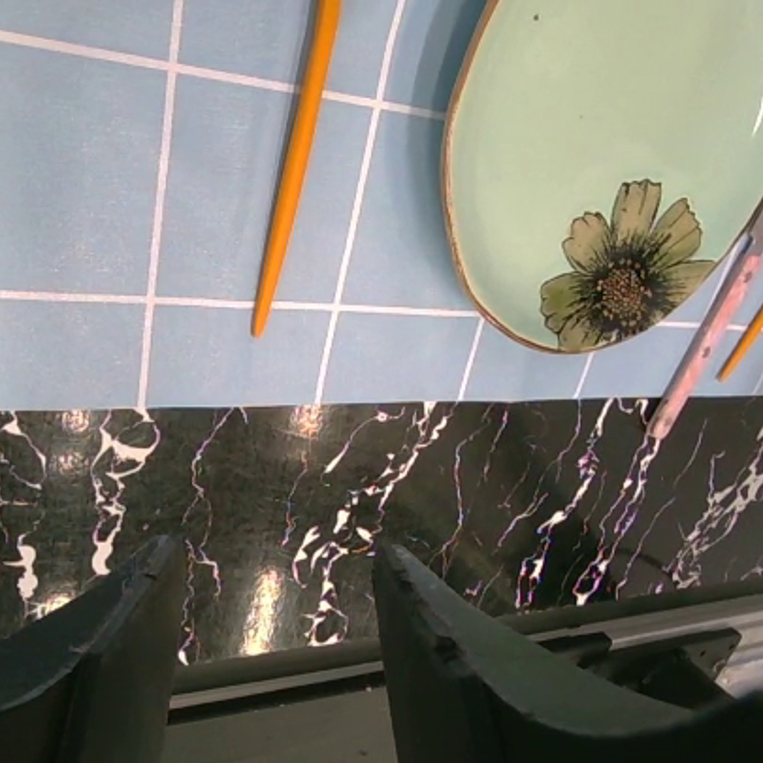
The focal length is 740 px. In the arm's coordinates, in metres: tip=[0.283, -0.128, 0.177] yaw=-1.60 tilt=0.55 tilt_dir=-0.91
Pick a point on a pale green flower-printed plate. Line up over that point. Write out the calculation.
Pale green flower-printed plate: at (618, 130)
Where the gripper would land: (97, 307)
Offset right in the picture ≈ 0.236 m
Offset up in the picture ≈ 0.057 m
Picture right, in the arm's axes = (cos(yaw), sin(yaw)) = (cos(-1.60), sin(-1.60)) = (-0.029, -1.000)
Picture up, in the arm's axes = (-sin(yaw), cos(yaw)) = (1.000, -0.029)
Move = offset right × picture right + offset up × picture up = 0.236 × (-0.029, -1.000) + 0.057 × (1.000, -0.029) = (0.050, -0.238) m
Target = tip + move = (0.283, -0.128) + (0.050, -0.238) = (0.333, -0.366) m
Length of the move = √(0.050² + (-0.238)²) = 0.243 m
Lined up already (within 0.02 m)? 0.243 ≥ 0.02, so no
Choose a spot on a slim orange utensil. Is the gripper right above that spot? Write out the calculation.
Slim orange utensil: at (275, 221)
Where the gripper would land: (97, 307)
Offset right in the picture ≈ 0.071 m
Offset up in the picture ≈ 0.028 m
Picture right, in the arm's axes = (cos(yaw), sin(yaw)) = (cos(-1.60), sin(-1.60)) = (-0.029, -1.000)
Picture up, in the arm's axes = (-sin(yaw), cos(yaw)) = (1.000, -0.029)
Move = offset right × picture right + offset up × picture up = 0.071 × (-0.029, -1.000) + 0.028 × (1.000, -0.029) = (0.026, -0.072) m
Target = tip + move = (0.283, -0.128) + (0.026, -0.072) = (0.309, -0.200) m
Length of the move = √(0.026² + (-0.072)²) = 0.077 m
Lined up (within 0.02 m)? 0.077 ≥ 0.02, so no
